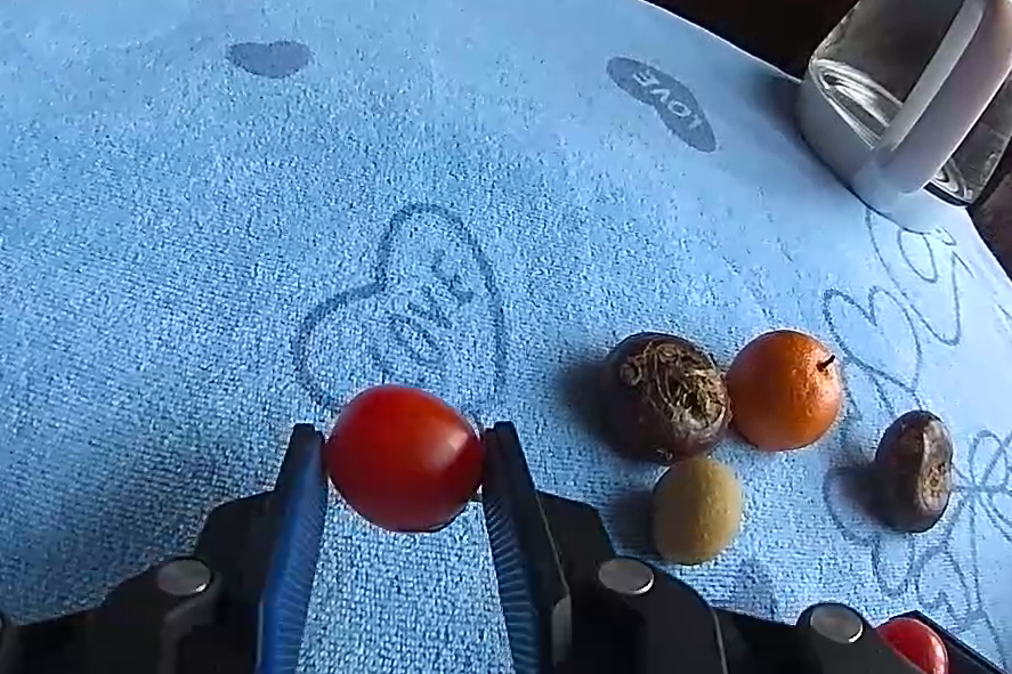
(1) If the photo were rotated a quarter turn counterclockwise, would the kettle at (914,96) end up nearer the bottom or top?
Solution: top
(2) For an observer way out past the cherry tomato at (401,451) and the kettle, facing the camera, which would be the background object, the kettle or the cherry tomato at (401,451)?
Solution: the cherry tomato
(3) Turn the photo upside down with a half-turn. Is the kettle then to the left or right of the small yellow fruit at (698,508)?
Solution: left
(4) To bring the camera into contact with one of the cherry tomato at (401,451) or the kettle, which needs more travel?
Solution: the kettle
